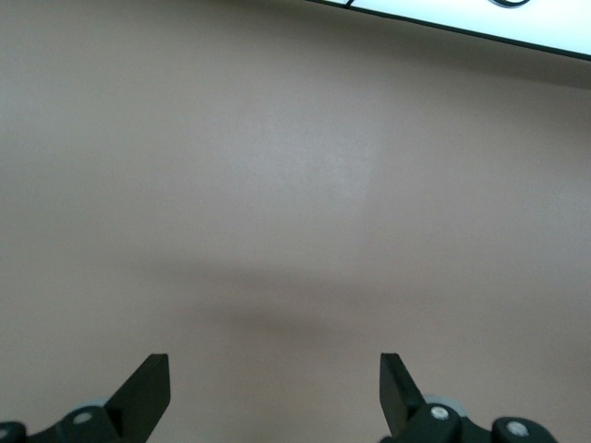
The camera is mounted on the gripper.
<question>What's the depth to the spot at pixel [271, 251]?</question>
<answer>60.4 cm</answer>
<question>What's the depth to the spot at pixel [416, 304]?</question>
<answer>61.4 cm</answer>
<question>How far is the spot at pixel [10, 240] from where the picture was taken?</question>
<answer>59.4 cm</answer>
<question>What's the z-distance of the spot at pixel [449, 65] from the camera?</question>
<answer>59.1 cm</answer>
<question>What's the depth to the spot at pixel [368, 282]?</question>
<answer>61.0 cm</answer>
